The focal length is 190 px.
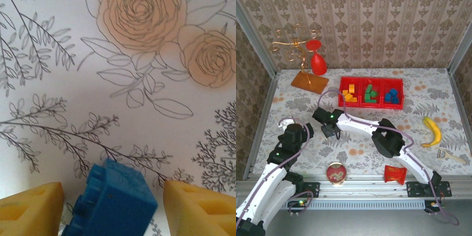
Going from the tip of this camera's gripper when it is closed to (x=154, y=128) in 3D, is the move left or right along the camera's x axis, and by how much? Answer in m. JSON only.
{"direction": "right", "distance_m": 0.020}

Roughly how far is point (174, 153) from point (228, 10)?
73 mm

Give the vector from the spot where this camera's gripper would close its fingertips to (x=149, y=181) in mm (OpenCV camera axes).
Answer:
(18, -4, 3)

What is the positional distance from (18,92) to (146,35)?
0.217 ft

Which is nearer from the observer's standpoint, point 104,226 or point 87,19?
point 104,226

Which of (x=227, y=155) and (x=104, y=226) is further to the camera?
(x=227, y=155)

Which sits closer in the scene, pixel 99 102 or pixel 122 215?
pixel 122 215

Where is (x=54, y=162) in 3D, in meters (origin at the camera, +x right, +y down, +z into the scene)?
(-0.031, 0.021, 0.092)

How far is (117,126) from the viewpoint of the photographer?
9.3cm

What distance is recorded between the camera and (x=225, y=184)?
99 mm

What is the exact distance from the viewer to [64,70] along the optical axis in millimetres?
89

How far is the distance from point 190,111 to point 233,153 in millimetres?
31

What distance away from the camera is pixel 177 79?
9.3 centimetres

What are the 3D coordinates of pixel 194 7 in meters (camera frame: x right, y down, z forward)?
(0.036, -0.052, 0.091)

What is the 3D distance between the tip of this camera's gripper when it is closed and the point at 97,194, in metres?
0.026

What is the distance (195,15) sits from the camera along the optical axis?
0.092 metres

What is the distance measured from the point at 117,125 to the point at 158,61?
1.43 inches

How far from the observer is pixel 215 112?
0.315 feet

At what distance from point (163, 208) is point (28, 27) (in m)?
0.110

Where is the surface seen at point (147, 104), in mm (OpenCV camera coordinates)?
(14, -7, 93)

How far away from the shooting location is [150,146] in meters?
0.095

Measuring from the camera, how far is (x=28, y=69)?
3.48 inches

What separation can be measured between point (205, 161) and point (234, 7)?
76 millimetres

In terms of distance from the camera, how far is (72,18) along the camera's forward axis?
0.088 meters
